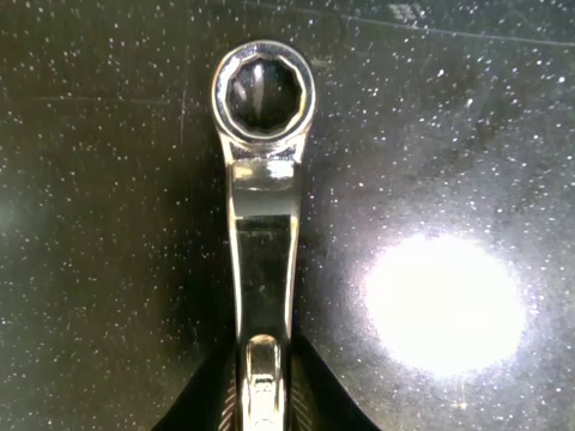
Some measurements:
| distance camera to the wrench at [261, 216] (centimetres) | 8.9 |
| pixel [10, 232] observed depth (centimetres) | 9.3 |
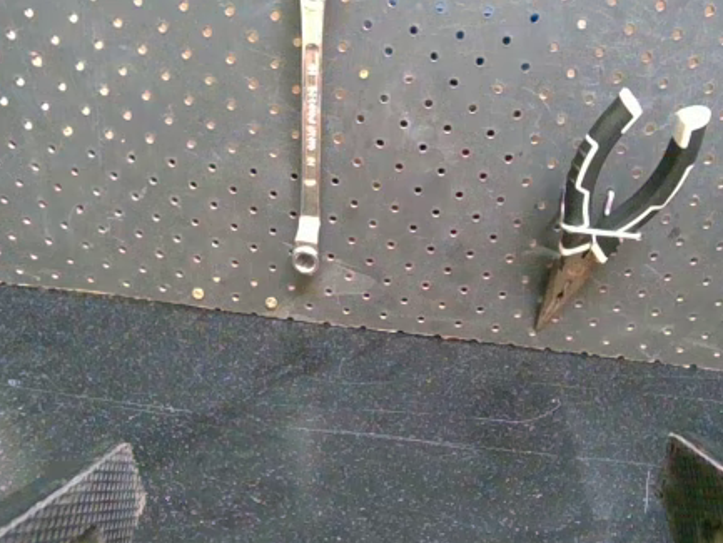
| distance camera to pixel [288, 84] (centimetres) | 31.7 |
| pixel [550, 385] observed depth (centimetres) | 34.3 |
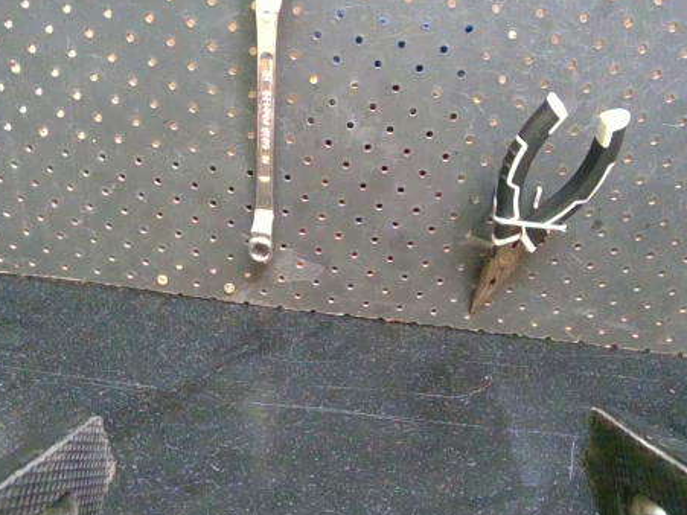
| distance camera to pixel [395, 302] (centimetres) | 37.6 |
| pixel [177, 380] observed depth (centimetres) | 31.1 |
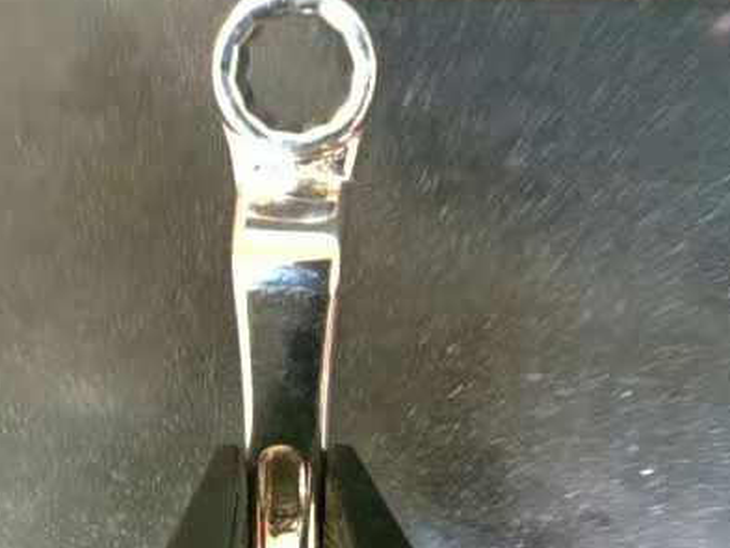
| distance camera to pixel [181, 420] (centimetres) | 27.1 |
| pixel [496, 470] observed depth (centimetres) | 24.5 |
